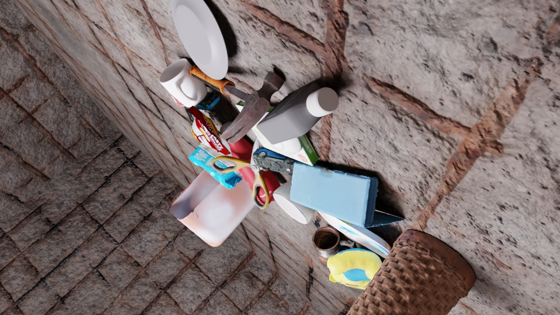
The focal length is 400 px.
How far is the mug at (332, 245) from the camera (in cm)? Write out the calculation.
Opposite edges: (322, 263), (353, 241)
Physical size across the line of sight ≈ 10.5 cm
Apparent size = √((353 - 322)² + (263 - 241)²) = 38 px
Distance from the camera = focal length × physical size / apparent size = 400 × 10.5 / 38 = 110.5 cm
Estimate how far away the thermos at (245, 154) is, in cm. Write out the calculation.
Opposite edges: (221, 126), (274, 200)
Physical size across the line of sight ≈ 23.8 cm
Apparent size = √((274 - 221)² + (200 - 126)²) = 91 px
Distance from the camera = focal length × physical size / apparent size = 400 × 23.8 / 91 = 104.6 cm
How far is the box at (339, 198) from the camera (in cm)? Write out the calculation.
Opposite edges: (289, 196), (403, 219)
Physical size across the line of sight ≈ 23.0 cm
Apparent size = √((403 - 289)² + (219 - 196)²) = 116 px
Distance from the camera = focal length × physical size / apparent size = 400 × 23.0 / 116 = 79.3 cm
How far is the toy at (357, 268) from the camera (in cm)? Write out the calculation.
Opposite edges: (327, 263), (381, 263)
Physical size across the line of sight ≈ 13.7 cm
Apparent size = 381 - 327 = 54 px
Distance from the camera = focal length × physical size / apparent size = 400 × 13.7 / 54 = 101.5 cm
